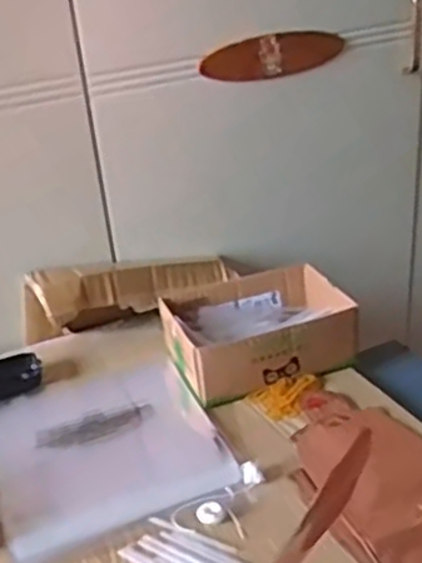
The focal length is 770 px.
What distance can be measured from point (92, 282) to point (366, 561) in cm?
45.0

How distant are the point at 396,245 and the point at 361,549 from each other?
0.664 metres

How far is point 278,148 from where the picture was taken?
1.092 m

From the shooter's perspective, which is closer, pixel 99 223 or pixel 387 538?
pixel 387 538

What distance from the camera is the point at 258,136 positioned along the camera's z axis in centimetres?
107.4

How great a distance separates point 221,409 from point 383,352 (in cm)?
20.0

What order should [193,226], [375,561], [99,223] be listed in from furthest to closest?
[193,226], [99,223], [375,561]

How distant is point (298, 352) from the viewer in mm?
803

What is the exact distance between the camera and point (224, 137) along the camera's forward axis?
105.5cm

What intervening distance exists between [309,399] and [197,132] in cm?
42.2

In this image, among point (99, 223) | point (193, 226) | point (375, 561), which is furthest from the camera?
point (193, 226)

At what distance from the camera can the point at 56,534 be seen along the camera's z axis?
0.657m

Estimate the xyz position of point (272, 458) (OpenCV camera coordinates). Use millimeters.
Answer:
(58, 165, 709)

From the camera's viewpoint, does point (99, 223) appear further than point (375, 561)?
Yes

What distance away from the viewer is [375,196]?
114.6 centimetres

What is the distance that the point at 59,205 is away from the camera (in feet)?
2.938

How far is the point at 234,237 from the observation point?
1.119 metres

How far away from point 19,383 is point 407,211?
25.17 inches

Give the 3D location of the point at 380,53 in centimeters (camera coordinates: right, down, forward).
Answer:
(22.6, -30.2, 103.7)

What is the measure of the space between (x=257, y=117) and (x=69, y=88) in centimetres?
29.2

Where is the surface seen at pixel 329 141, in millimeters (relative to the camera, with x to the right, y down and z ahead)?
(171, -199, 1104)

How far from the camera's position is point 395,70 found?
1.050m

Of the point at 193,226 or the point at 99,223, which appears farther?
the point at 193,226
